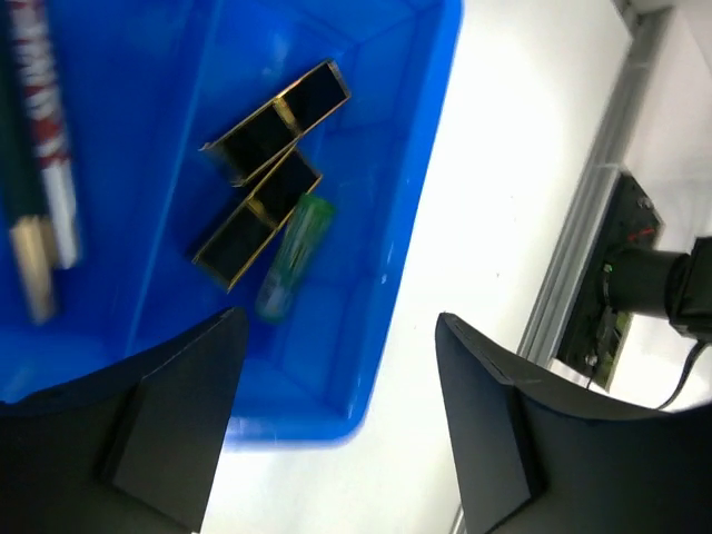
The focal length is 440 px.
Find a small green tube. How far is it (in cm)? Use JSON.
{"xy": [295, 254], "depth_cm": 21.5}
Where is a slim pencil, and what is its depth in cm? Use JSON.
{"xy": [50, 145], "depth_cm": 16.3}
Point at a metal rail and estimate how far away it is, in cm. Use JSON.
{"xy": [591, 223], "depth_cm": 40.7}
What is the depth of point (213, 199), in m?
0.21
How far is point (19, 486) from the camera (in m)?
0.06
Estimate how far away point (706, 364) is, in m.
0.63
